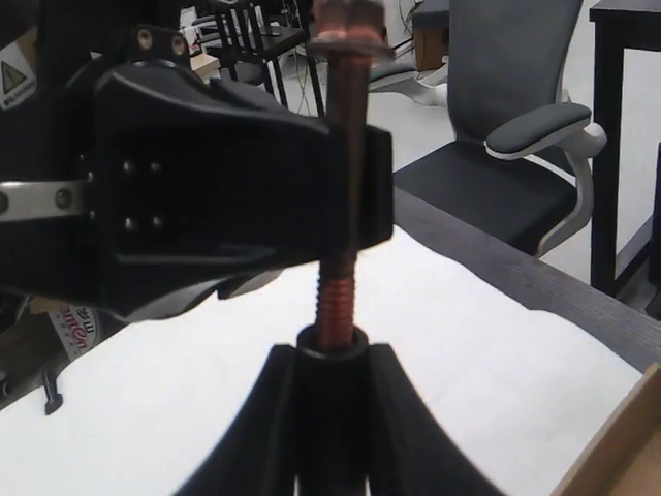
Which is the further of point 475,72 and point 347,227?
point 475,72

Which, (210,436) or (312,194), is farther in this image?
(210,436)

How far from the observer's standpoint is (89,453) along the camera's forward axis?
1.492 feet

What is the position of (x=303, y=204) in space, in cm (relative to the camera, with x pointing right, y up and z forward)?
(-0.6, 0.5, 10.5)

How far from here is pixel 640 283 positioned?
4.273ft

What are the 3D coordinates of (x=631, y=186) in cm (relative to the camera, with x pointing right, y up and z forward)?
(96.2, 12.9, 166.7)

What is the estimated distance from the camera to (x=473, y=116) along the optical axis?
1.294 metres

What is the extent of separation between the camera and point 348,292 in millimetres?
106

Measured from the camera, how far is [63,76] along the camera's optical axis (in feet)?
0.526

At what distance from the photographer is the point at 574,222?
1063 mm

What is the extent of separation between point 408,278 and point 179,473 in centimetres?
28.6

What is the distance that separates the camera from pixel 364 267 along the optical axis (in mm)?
588

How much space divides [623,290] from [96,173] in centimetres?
142.2

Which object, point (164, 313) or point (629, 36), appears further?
point (629, 36)

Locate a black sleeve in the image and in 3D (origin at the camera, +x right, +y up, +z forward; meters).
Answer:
[333,345], at (0.000, -0.025, 0.108)

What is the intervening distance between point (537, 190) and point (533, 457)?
2.646 ft

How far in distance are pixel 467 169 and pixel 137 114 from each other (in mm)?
1162

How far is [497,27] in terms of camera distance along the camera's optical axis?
1.145 metres
